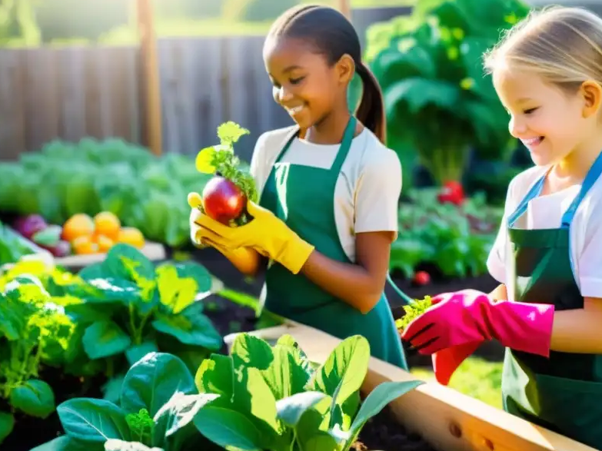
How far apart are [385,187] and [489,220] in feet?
17.3

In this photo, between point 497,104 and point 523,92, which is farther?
point 497,104

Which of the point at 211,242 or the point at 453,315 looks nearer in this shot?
the point at 453,315

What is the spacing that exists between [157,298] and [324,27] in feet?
2.67

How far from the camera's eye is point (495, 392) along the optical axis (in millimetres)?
3904

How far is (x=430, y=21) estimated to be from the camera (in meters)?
8.07

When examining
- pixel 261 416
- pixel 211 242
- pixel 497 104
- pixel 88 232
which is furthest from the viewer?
pixel 497 104

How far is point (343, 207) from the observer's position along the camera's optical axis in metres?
2.36

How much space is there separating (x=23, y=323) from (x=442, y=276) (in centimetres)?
420

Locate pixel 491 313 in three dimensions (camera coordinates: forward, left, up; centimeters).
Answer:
(169, -34, -16)

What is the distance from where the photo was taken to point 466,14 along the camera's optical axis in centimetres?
782

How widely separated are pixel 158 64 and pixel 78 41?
11.7 meters

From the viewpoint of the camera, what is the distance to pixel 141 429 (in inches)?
68.4

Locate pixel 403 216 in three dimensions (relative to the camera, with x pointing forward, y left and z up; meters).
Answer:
(7.06, -0.77, 0.07)

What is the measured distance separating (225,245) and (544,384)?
2.63 ft

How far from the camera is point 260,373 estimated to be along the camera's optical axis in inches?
64.5

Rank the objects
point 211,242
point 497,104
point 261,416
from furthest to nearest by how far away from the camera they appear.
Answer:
1. point 497,104
2. point 211,242
3. point 261,416

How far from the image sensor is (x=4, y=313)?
2192 millimetres

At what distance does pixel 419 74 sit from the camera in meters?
7.96

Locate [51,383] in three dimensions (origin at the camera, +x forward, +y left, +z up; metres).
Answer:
(2.59, 0.69, -0.44)

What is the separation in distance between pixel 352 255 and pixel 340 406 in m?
0.69

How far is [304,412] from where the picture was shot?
1615 millimetres
